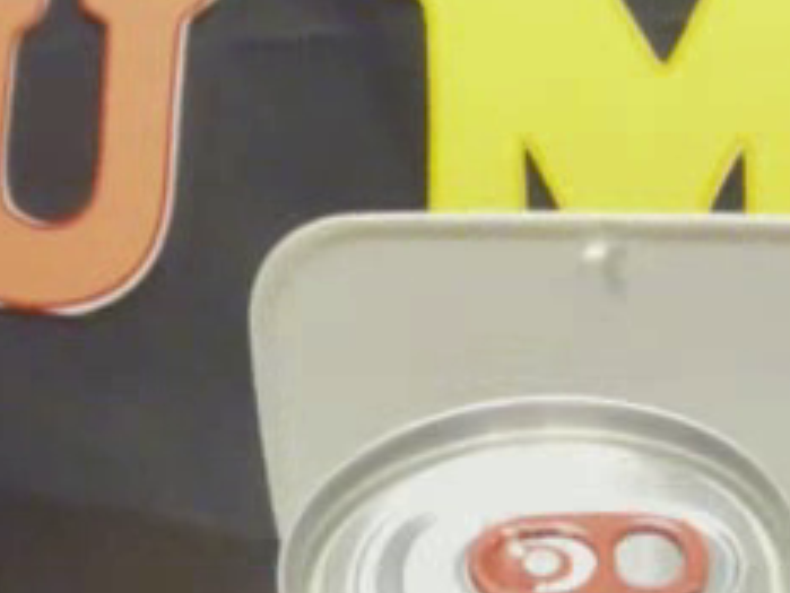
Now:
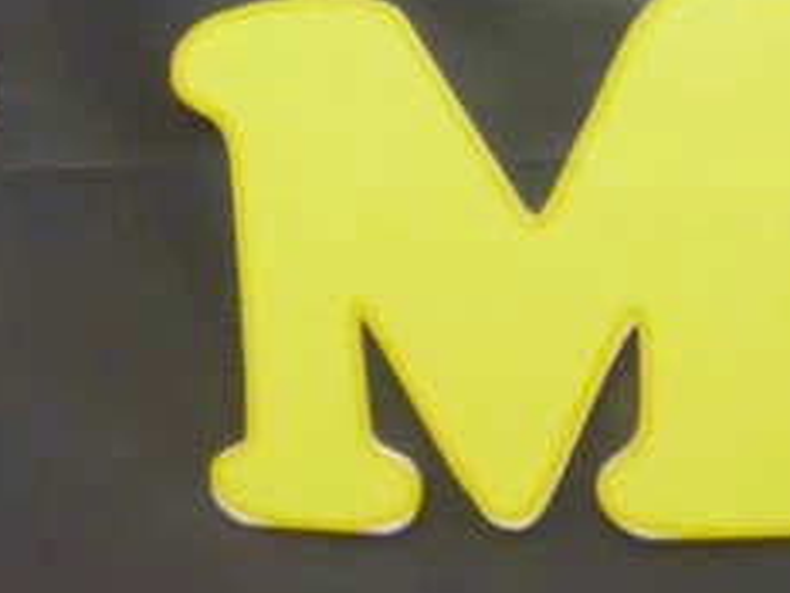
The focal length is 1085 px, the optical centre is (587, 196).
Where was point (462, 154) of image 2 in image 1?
[608, 16]
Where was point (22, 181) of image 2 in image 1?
[253, 47]
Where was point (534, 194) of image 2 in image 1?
[663, 48]
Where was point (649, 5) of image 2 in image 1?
out of view
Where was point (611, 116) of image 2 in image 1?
out of view
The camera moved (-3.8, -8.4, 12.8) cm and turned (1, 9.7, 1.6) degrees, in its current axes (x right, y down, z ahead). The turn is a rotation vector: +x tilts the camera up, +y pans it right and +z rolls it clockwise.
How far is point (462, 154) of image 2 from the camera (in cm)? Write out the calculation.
In image 1: (608, 16)
Lens distortion: too large to triangulate
Depth by eye ≈ 49.5 cm
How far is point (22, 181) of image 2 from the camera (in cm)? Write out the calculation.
In image 1: (253, 47)
Lens distortion: too large to triangulate
Depth by eye ≈ 52.8 cm
